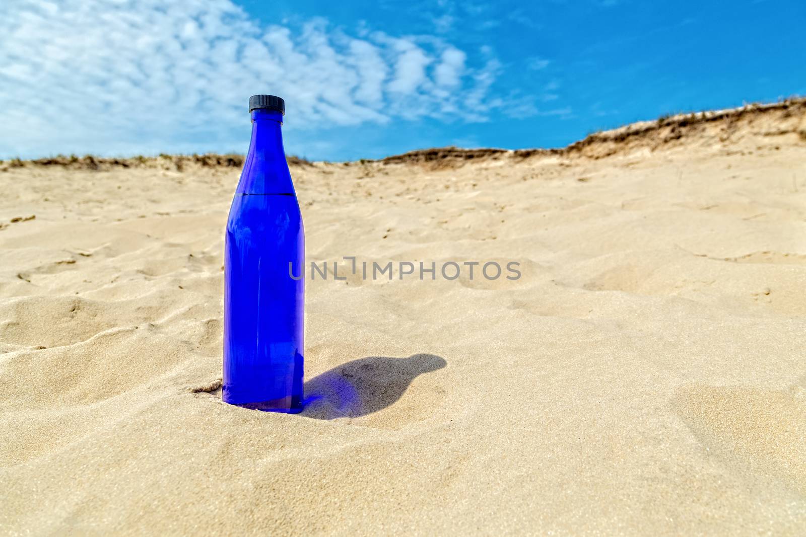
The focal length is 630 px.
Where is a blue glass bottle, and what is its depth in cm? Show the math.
Location: (265, 276)
Edges: (263, 409), (265, 95)
Apparent size = sqrt((265 - 263)**2 + (409 - 95)**2) = 314 px
Actual size ~ 29.0 cm
Depth = focal length * actual size / apparent size = 630 * 29.0 / 314 = 58.2 cm
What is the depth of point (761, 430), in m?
0.50
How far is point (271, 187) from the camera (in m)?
0.59
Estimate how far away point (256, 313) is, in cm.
57.4
